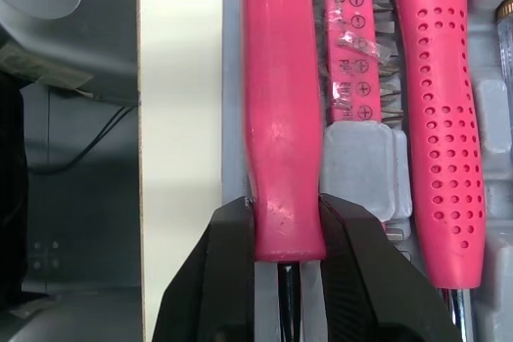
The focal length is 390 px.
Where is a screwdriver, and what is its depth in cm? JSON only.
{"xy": [279, 111], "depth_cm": 9.8}
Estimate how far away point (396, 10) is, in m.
0.132
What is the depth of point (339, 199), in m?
0.097
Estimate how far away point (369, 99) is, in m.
0.124
